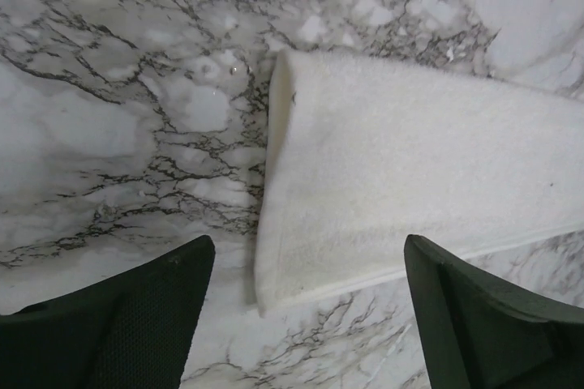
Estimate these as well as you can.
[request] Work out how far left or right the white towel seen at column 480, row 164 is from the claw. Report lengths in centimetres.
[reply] right by 13.7 cm
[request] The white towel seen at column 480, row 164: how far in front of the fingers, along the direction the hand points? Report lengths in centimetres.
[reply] 12.5 cm
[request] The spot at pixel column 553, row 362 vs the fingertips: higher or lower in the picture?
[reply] lower
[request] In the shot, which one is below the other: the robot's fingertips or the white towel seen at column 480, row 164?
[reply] the robot's fingertips
